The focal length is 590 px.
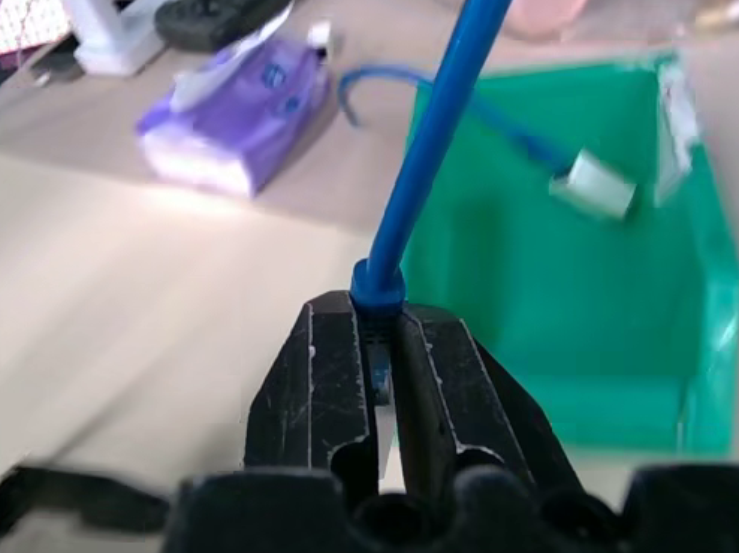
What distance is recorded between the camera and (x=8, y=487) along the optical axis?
24.3 cm

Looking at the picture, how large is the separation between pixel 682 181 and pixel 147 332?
28.5 cm

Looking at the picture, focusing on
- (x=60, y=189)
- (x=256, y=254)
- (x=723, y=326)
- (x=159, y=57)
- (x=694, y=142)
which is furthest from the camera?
(x=159, y=57)

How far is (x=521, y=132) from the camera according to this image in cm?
29.4

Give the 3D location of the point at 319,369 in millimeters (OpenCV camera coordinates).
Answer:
(-6, 12, 74)

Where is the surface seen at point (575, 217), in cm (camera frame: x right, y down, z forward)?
(10.3, -2.9, 30.5)

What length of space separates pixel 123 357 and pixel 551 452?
0.314 metres

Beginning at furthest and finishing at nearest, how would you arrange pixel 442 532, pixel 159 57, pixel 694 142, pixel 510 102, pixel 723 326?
pixel 159 57 > pixel 510 102 > pixel 694 142 > pixel 723 326 > pixel 442 532

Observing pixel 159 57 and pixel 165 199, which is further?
pixel 159 57

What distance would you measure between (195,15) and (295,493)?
0.587 meters

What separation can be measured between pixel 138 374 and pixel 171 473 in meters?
0.073

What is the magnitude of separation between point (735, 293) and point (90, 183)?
458mm

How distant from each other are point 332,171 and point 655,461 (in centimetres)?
27.2

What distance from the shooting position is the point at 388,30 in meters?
0.530

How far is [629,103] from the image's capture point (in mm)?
286

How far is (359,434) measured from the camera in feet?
0.213

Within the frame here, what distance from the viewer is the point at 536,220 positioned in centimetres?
31.0

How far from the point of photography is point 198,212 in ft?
1.361

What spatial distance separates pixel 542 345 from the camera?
0.897ft

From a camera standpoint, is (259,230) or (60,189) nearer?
(259,230)

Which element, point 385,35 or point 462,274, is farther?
point 385,35

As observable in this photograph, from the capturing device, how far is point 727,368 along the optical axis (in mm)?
196

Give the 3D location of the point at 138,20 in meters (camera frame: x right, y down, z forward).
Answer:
(-0.242, -0.268, 0.611)
